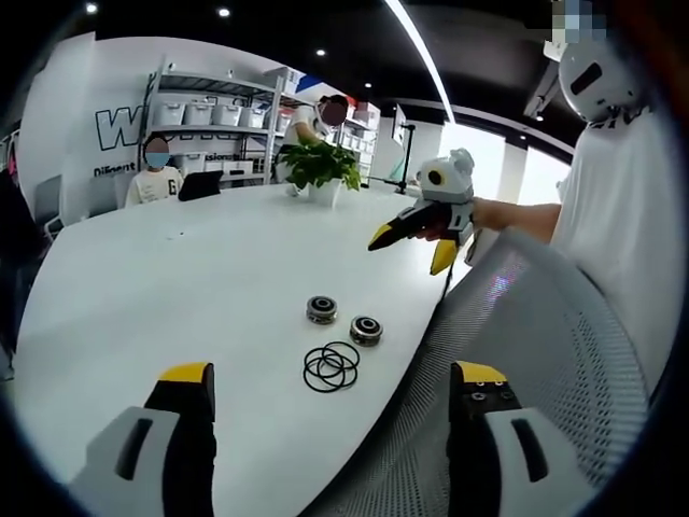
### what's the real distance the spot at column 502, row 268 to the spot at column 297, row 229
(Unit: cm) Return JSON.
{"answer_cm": 51.8}

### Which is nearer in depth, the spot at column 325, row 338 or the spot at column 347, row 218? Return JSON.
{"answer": "spot at column 325, row 338"}

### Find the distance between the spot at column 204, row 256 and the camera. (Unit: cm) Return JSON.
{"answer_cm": 40.5}

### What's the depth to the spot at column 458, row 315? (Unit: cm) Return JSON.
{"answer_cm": 30.0}

